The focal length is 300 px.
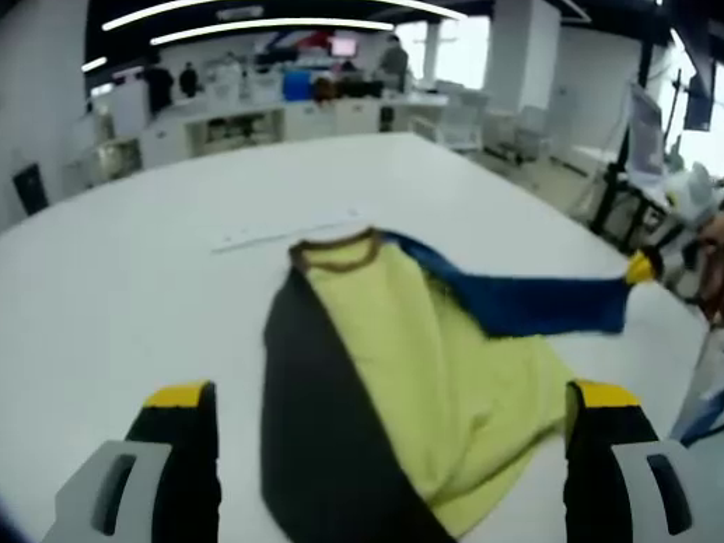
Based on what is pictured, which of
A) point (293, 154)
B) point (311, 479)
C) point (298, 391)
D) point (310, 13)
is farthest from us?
point (310, 13)

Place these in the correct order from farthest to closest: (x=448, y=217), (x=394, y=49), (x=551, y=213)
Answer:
(x=394, y=49) → (x=551, y=213) → (x=448, y=217)

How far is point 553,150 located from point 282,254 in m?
5.086

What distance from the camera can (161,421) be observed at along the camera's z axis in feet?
0.204

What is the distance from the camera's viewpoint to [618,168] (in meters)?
0.544

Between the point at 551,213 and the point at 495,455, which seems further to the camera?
the point at 551,213

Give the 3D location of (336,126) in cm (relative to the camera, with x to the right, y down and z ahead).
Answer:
(-22.0, -115.0, 217.4)

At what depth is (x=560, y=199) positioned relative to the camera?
8.829ft

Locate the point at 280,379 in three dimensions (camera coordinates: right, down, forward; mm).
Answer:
(-75, 98, 252)

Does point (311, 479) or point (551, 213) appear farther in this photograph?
point (551, 213)

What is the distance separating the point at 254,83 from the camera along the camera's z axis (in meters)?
1.865

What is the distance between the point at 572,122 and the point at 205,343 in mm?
5094

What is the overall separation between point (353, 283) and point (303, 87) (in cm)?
226.9

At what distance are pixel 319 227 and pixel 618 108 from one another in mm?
4637

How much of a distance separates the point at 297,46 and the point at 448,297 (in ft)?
20.867

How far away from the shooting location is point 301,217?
1.721 feet

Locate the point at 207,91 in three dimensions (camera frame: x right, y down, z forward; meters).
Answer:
(-1.173, -1.293, 1.683)

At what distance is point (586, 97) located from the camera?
9.442ft

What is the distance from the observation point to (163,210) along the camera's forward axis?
21.72 inches

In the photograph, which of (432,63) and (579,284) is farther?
(432,63)

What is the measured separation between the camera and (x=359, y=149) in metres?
0.891

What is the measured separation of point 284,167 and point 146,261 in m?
0.450

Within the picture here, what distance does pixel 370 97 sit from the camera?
2.260 metres
